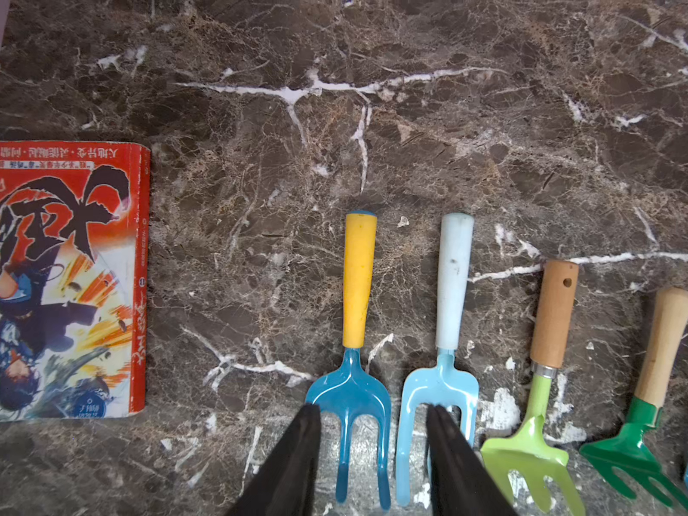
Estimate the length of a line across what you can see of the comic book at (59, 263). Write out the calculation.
Actual size ≈ 20.2 cm
Endpoints: (59, 142), (59, 417)
Apparent size = 417 − 142 = 275 px
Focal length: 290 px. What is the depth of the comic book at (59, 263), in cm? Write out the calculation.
Depth = focal length × actual size / apparent size = 290 × 20.2 / 275 = 21.3 cm
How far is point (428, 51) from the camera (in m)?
0.258
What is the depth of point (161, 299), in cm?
24.4
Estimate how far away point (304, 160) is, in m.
0.252
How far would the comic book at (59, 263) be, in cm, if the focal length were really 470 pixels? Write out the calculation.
Depth = focal length × actual size / apparent size = 470 × 20.2 / 275 = 34.5 cm
